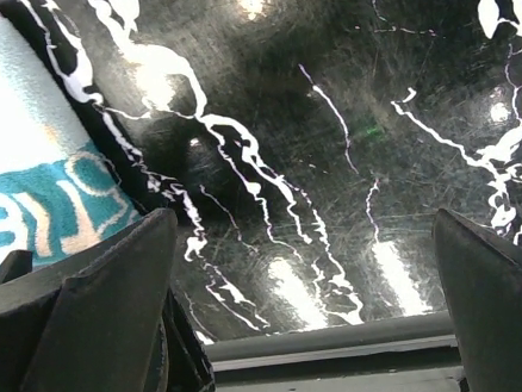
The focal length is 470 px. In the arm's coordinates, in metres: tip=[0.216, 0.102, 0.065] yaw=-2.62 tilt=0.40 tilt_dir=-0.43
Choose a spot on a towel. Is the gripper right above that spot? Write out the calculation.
Towel: at (16, 178)
Going straight down, the gripper lands at: (337, 135)
Gap right in the picture ≈ -0.153 m
Gap up in the picture ≈ -0.029 m
Picture right, in the arm's axes = (cos(yaw), sin(yaw)) = (cos(-2.62), sin(-2.62)) = (-0.867, -0.498)
Picture up, in the arm's axes = (-sin(yaw), cos(yaw)) = (0.498, -0.867)
Move = gap right × picture right + gap up × picture up = -0.153 × (-0.867, -0.498) + (-0.029) × (0.498, -0.867) = (0.118, 0.101) m
Goal = tip + move = (0.216, 0.102) + (0.118, 0.101) = (0.334, 0.203) m
Distance to move = √(0.118² + 0.101²) = 0.155 m
Lined up (within 0.02 m)? 0.155 ≥ 0.02, so no
